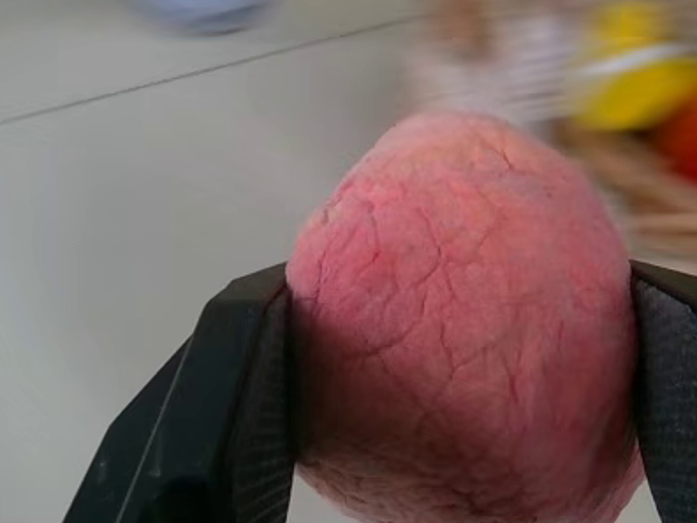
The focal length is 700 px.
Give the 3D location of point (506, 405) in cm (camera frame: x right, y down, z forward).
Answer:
(1.8, 1.6, 7.9)

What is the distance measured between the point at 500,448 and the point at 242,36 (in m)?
0.317

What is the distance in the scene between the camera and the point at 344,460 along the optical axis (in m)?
0.086

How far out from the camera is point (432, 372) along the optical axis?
8.0cm

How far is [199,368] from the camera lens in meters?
0.070

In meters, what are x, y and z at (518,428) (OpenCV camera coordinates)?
(0.020, 0.019, 0.079)

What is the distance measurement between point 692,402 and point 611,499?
2.2cm

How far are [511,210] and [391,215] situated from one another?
1.5cm

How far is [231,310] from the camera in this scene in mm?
76

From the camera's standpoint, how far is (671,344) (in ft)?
0.249

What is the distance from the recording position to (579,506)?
0.084 meters

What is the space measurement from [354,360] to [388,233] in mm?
16

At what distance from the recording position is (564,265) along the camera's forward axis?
84 mm

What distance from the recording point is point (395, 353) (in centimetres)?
8.1

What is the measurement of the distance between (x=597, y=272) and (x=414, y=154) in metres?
0.029

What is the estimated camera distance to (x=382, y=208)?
8.7 cm

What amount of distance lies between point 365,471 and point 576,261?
37 mm

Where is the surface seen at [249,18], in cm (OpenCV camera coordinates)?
(-5.1, -12.7, 36.1)
